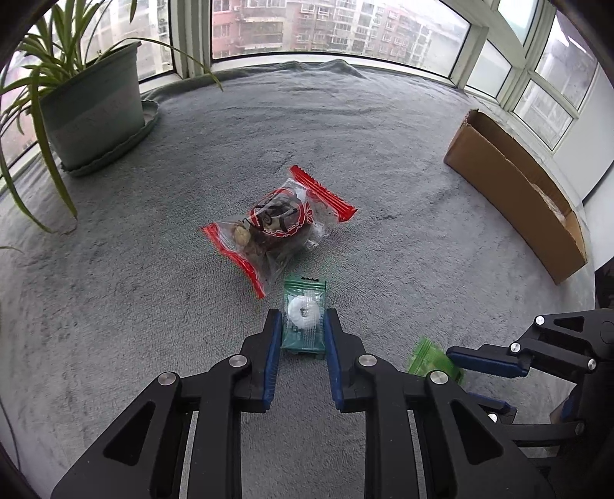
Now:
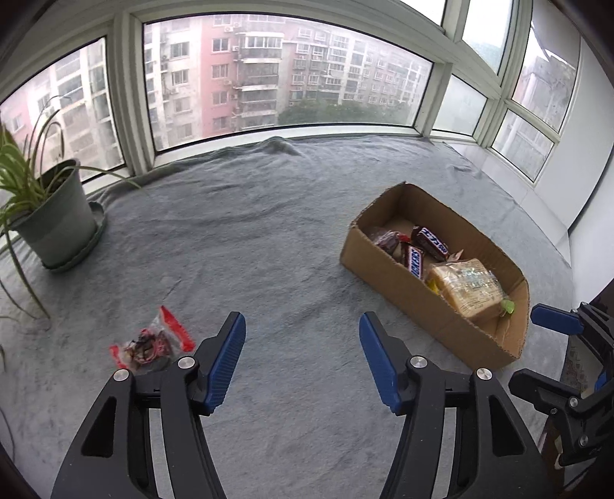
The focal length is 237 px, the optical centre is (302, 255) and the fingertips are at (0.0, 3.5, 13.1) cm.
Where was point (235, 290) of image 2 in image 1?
[364, 168]
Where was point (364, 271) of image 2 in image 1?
[470, 169]
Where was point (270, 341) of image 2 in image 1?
[419, 218]
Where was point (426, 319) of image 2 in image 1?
[522, 217]
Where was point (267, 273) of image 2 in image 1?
[389, 158]
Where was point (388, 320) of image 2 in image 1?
[494, 217]
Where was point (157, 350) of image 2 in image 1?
[305, 215]
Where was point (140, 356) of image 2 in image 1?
[275, 225]
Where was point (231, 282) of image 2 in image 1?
[356, 160]
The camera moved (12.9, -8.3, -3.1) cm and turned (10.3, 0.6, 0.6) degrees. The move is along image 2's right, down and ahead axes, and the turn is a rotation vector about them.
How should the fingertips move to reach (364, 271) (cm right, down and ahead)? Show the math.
Match in image 1: (470, 169)
Lens distortion: too large to triangulate
Depth by eye ≈ 26.4 cm
Right of the camera ≈ 7.1 cm
Down from the camera ≈ 1.8 cm
Offset = (right, down, depth) - fingertips = (7.1, 1.8, 26.4) - (0.0, 3.5, 13.1) = (7.1, -1.7, 13.3) cm
Would the fingertips close on that exact spot? no
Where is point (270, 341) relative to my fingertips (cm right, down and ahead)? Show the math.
Match in image 1: (419, 218)
Lens distortion: too large to triangulate
Depth by eye ≈ 21.8 cm
Right of the camera ≈ -3.1 cm
Down from the camera ≈ 8.4 cm
Offset = (right, down, depth) - fingertips = (-3.1, 8.4, 21.8) - (0.0, 3.5, 13.1) = (-3.1, 4.9, 8.7) cm
Would the fingertips close on that exact spot? no
